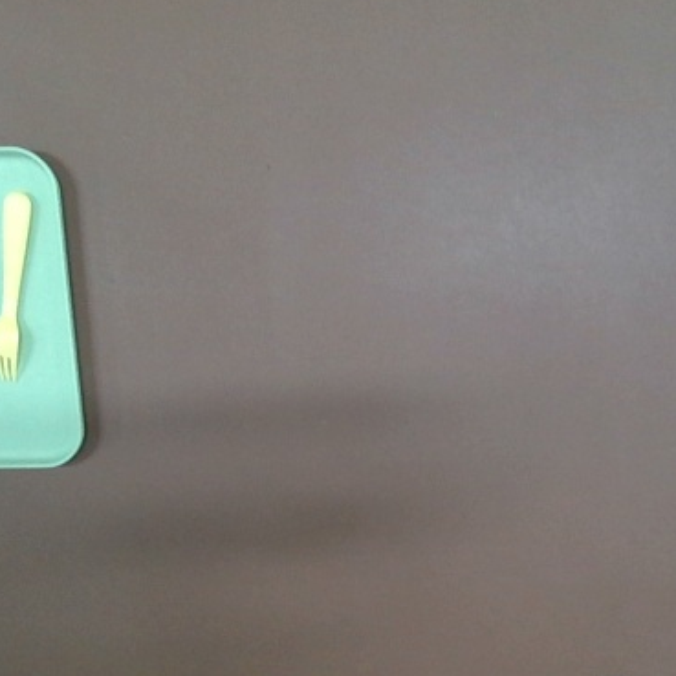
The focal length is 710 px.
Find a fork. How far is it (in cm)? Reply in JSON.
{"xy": [15, 211], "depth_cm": 57.7}
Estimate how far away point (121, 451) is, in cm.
62.5
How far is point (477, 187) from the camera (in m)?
0.58
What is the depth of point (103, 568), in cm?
64.7
